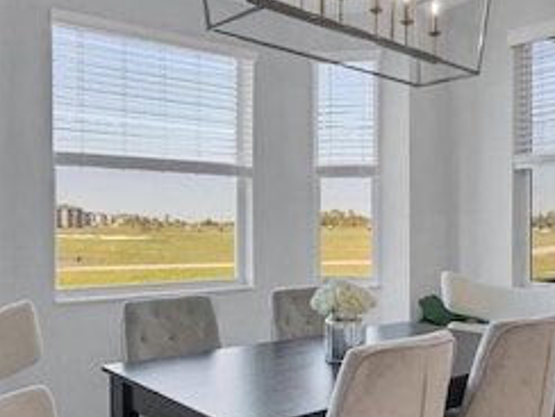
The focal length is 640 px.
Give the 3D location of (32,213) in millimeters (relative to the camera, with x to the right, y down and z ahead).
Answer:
(-1358, 28, 3496)

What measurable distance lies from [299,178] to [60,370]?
2007 mm

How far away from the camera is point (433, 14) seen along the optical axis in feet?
7.98

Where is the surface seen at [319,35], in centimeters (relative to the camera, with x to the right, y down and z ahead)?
(28, -120, 451)

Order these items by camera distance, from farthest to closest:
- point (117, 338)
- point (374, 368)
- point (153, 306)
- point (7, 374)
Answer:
point (117, 338)
point (153, 306)
point (7, 374)
point (374, 368)

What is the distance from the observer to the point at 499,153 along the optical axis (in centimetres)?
423

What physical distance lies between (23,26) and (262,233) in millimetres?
1937

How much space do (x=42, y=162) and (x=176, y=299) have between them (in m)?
1.19

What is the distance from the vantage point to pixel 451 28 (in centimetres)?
460

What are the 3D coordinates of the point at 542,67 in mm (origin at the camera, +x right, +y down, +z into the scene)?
(1642, -876, 4102)

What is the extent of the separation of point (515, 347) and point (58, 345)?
97.6 inches

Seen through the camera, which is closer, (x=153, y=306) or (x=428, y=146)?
(x=153, y=306)

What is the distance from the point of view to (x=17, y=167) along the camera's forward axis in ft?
11.3

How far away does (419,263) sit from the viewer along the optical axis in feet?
14.4

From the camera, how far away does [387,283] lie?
4522 millimetres

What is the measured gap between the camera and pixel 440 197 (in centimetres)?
449

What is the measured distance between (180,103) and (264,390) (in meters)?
2.45

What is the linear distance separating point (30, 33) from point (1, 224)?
106 centimetres

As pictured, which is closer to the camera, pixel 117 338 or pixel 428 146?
pixel 117 338

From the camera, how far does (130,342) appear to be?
9.29 feet

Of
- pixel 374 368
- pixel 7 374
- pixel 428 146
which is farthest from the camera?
pixel 428 146

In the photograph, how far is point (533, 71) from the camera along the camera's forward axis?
13.6ft

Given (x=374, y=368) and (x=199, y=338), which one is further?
(x=199, y=338)
